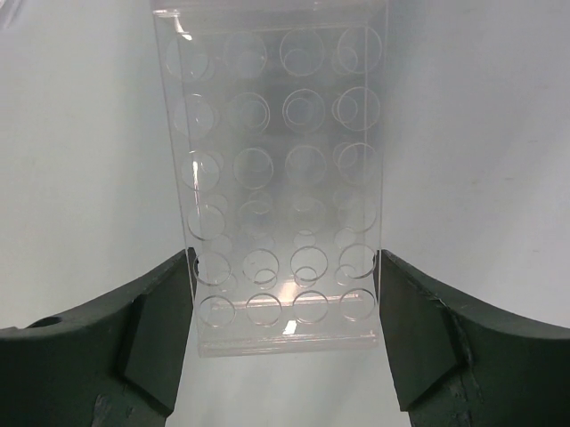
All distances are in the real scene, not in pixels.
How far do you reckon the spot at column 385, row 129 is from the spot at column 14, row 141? About 20.9 cm apart.
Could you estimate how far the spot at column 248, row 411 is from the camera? Maybe 27.7 cm.
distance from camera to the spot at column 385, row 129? Estimated at 18.5 cm.
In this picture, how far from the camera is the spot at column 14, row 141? Approximately 19.7 cm.
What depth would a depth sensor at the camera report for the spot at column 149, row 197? I'd say 20.8 cm.
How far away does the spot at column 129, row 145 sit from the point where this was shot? Maybe 19.6 cm.
